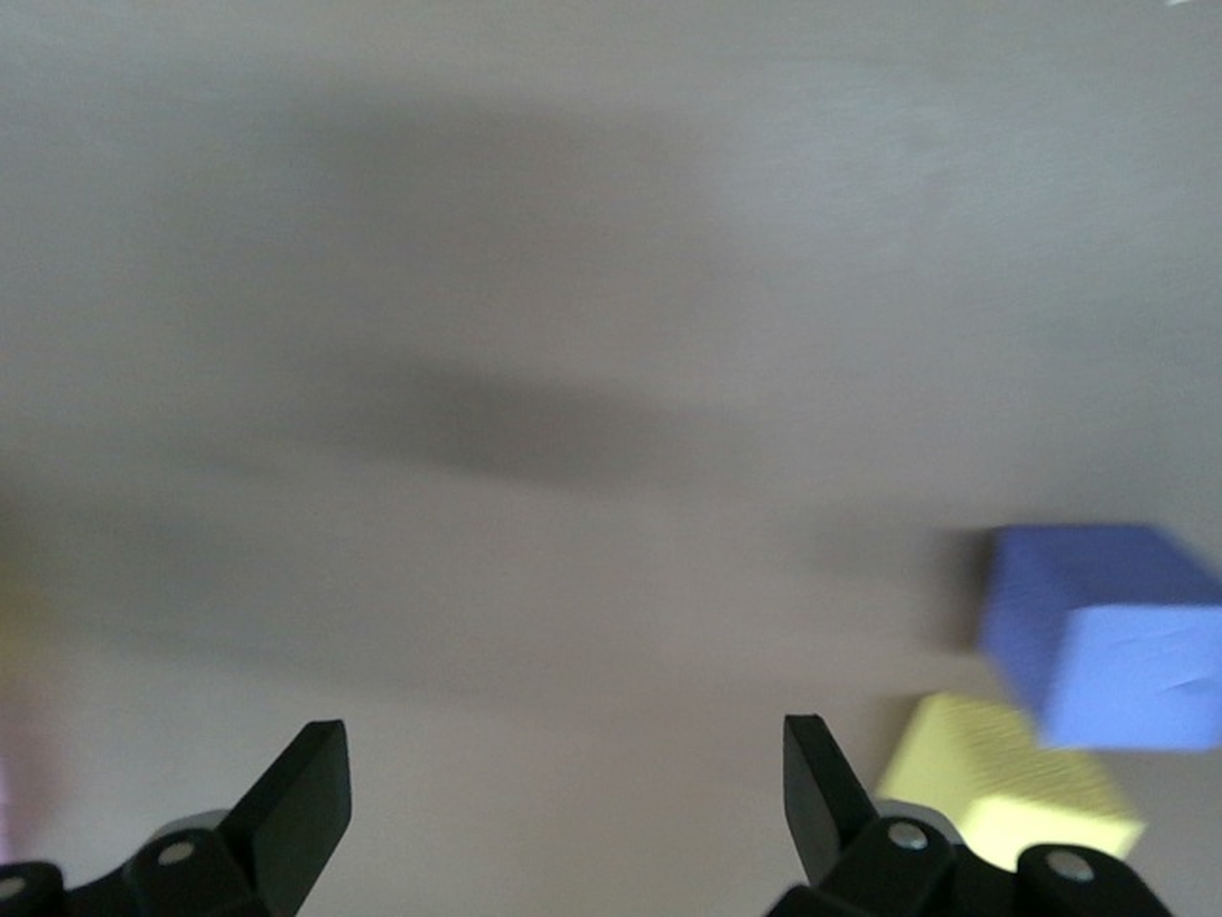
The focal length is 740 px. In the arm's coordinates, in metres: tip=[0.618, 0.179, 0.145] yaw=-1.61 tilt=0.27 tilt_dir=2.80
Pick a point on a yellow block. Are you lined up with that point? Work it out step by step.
Yellow block: pixel (1014, 786)
Where the gripper would land: (614, 478)
Gap right in the image ≈ 0.159 m
Gap up in the image ≈ -0.108 m
Image right, in the arm's axes = (cos(yaw), sin(yaw)) = (cos(-1.61), sin(-1.61)) = (-0.039, -0.999)
Image up, in the arm's axes = (-sin(yaw), cos(yaw)) = (0.999, -0.039)
Move = gap right * image right + gap up * image up = 0.159 * (-0.039, -0.999) + (-0.108) * (0.999, -0.039) = (-0.114, -0.155) m
New position = tip + move = (0.618, 0.179) + (-0.114, -0.155) = (0.504, 0.024) m
Distance to move = sqrt((-0.114)^2 + (-0.155)^2) = 0.192 m
Lined up (within 0.02 m)? 0.192 >= 0.02, so no
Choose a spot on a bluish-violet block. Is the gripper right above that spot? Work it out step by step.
Bluish-violet block: pixel (1106, 631)
Where the gripper would land: (614, 478)
Gap right in the image ≈ 0.172 m
Gap up in the image ≈ -0.031 m
Image right, in the arm's axes = (cos(yaw), sin(yaw)) = (cos(-1.61), sin(-1.61)) = (-0.039, -0.999)
Image up, in the arm's axes = (-sin(yaw), cos(yaw)) = (0.999, -0.039)
Move = gap right * image right + gap up * image up = 0.172 * (-0.039, -0.999) + (-0.031) * (0.999, -0.039) = (-0.038, -0.171) m
New position = tip + move = (0.618, 0.179) + (-0.038, -0.171) = (0.580, 0.008) m
Distance to move = sqrt((-0.038)^2 + (-0.171)^2) = 0.175 m
Lined up (within 0.02 m)? 0.175 >= 0.02, so no
